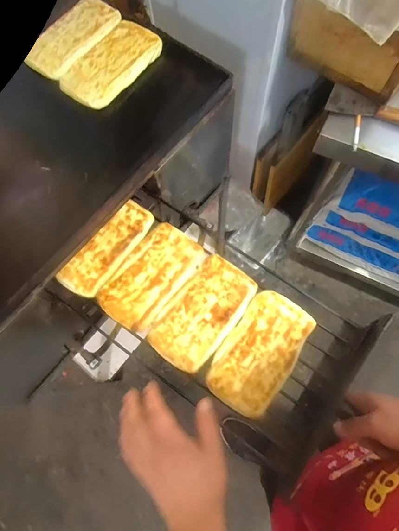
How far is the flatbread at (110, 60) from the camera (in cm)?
53.1
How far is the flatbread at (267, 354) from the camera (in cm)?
45.3
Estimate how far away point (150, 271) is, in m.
0.484
